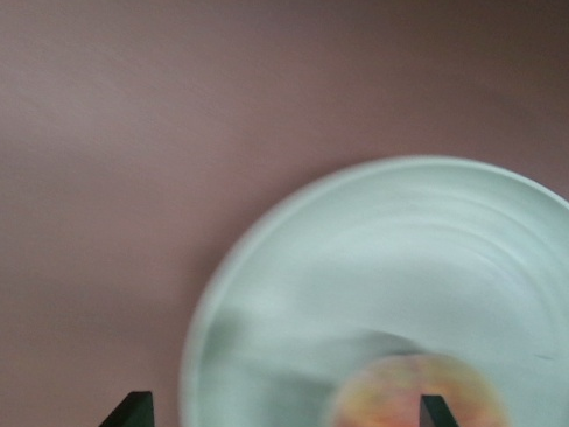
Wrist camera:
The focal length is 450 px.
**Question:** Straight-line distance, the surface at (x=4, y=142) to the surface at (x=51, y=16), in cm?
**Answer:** 6 cm

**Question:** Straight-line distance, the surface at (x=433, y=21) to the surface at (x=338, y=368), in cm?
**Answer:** 18 cm

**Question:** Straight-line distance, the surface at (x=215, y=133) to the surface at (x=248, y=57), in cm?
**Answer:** 4 cm

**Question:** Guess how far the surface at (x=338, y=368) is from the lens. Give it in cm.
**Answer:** 22 cm

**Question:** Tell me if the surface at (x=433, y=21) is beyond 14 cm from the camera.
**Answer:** Yes

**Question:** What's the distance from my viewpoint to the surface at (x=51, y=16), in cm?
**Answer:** 22 cm

